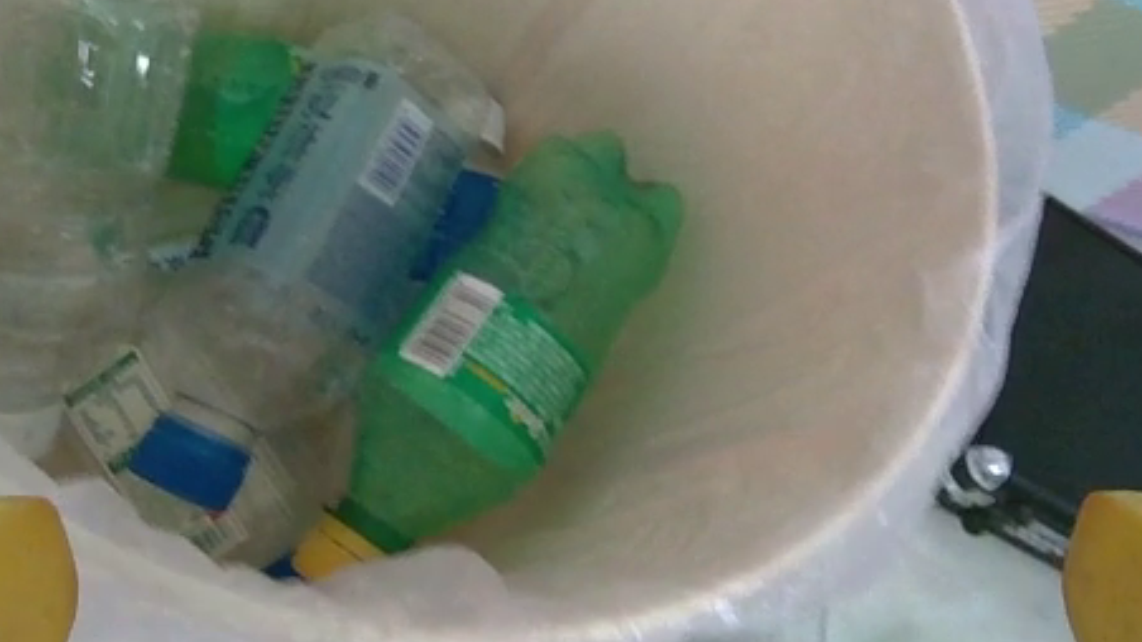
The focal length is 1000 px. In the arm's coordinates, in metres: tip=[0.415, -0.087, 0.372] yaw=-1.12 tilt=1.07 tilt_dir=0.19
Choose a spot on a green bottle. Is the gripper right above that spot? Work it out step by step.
Green bottle: at (511, 350)
Spot straight below the gripper: (399, 623)
Gap right in the image ≈ 0.062 m
Gap up in the image ≈ 0.092 m
Image right, in the arm's axes = (cos(yaw), sin(yaw)) = (cos(-1.12), sin(-1.12)) = (0.436, -0.900)
Image up, in the arm's axes = (-sin(yaw), cos(yaw)) = (0.900, 0.436)
Move = gap right × image right + gap up × image up = 0.062 × (0.436, -0.900) + 0.092 × (0.900, 0.436) = (0.110, -0.016) m
New position = tip + move = (0.415, -0.087) + (0.110, -0.016) = (0.525, -0.103) m
Distance to move = √(0.110² + (-0.016)²) = 0.111 m
Lined up (within 0.02 m)? 0.111 ≥ 0.02, so no
